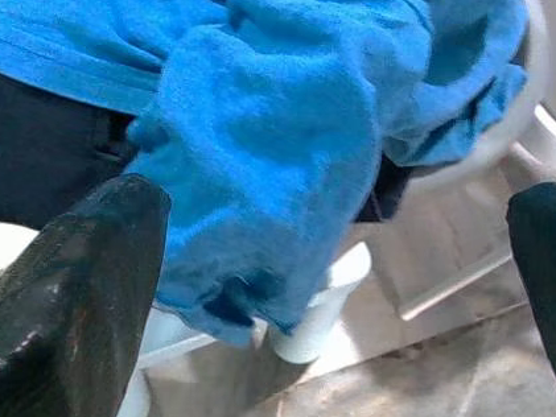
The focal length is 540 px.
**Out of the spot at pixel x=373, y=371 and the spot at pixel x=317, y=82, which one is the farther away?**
the spot at pixel x=373, y=371

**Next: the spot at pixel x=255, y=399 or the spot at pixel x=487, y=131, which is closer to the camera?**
the spot at pixel x=487, y=131

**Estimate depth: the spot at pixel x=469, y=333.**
81.0 centimeters

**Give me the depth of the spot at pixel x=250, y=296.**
18.1 centimeters

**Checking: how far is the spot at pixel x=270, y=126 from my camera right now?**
14.3 centimeters

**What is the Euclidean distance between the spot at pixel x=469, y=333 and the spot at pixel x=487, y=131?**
64.5 centimeters

